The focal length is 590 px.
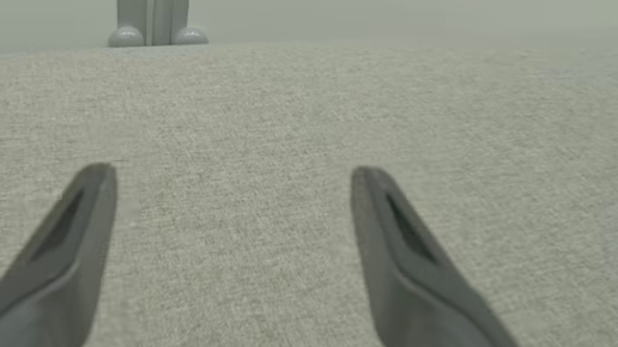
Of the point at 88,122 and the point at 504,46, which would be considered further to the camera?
the point at 504,46

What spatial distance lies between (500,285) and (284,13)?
519mm

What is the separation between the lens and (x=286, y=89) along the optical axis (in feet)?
0.975

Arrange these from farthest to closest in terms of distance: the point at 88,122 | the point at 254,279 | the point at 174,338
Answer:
the point at 88,122, the point at 254,279, the point at 174,338

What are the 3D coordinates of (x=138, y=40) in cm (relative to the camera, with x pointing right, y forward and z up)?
(-18.6, 61.6, 14.7)

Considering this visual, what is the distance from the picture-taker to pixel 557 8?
2.756 feet

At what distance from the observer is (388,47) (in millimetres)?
380

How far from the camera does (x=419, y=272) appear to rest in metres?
0.082

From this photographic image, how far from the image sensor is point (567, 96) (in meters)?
0.343

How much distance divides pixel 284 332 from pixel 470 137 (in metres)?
0.151

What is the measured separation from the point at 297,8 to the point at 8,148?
19.80 inches

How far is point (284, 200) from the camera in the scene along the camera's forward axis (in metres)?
0.220

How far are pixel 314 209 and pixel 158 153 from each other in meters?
0.066

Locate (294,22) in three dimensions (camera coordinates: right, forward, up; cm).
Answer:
(-1.8, 68.0, 17.8)

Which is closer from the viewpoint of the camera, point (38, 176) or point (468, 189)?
point (38, 176)

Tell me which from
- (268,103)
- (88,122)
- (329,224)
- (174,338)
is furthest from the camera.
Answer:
(268,103)

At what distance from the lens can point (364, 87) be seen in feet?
1.032

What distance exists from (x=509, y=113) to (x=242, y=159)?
14.9cm

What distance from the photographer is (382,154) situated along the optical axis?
258 millimetres

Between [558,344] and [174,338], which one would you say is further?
[558,344]

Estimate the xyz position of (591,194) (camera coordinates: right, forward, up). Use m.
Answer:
(0.115, 0.262, -0.008)

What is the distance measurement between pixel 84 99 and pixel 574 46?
0.343 meters

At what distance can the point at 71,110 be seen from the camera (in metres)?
0.245
